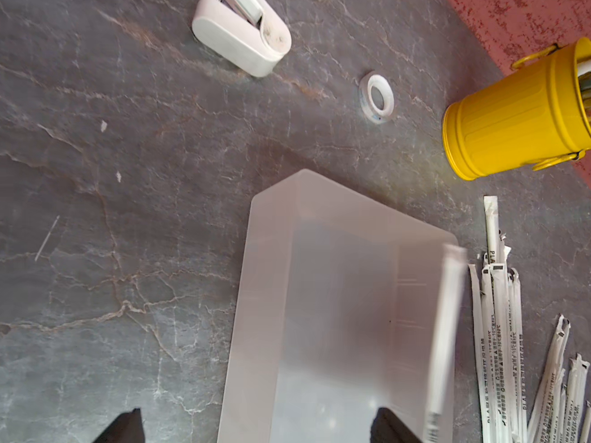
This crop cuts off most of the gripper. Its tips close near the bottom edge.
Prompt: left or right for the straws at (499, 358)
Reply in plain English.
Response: It's right for the straws at (499, 358).

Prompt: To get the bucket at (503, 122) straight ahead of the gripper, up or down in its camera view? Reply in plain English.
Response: Move up in the image.

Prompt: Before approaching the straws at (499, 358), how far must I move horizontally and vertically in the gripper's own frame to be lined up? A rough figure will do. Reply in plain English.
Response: The gripper should go 31 cm to the right and 20 cm down.

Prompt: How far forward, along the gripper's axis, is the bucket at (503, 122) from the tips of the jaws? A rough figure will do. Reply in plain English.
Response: Estimated 27 cm.

